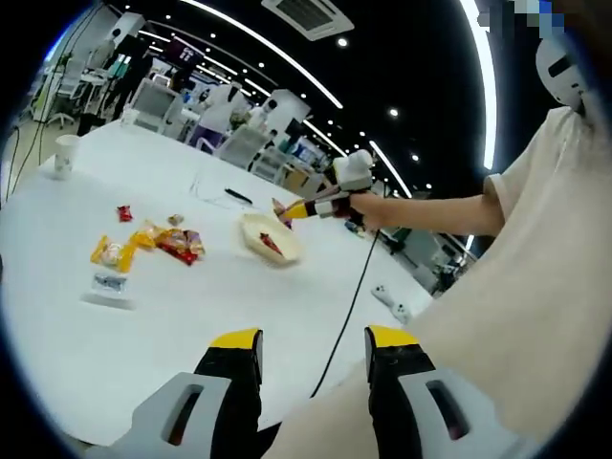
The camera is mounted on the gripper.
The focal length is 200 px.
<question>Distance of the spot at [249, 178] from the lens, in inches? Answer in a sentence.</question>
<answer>In camera coordinates, the spot at [249, 178] has a depth of 42.8in.</answer>
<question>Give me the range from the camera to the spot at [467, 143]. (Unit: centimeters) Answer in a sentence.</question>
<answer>In this image, the depth of the spot at [467, 143] is roughly 249.2cm.</answer>
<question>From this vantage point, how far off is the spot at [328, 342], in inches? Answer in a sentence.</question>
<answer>The distance from the camera to the spot at [328, 342] is 14.6in.</answer>
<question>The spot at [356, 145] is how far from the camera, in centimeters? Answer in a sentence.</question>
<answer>Seen from the camera, the spot at [356, 145] lies at a depth of 492.1cm.</answer>
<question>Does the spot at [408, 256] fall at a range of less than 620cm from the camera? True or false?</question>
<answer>true</answer>
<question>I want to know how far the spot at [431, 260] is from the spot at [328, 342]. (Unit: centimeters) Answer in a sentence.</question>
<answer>The estimated distance from the spot at [328, 342] to the spot at [431, 260] is 535.5cm.</answer>
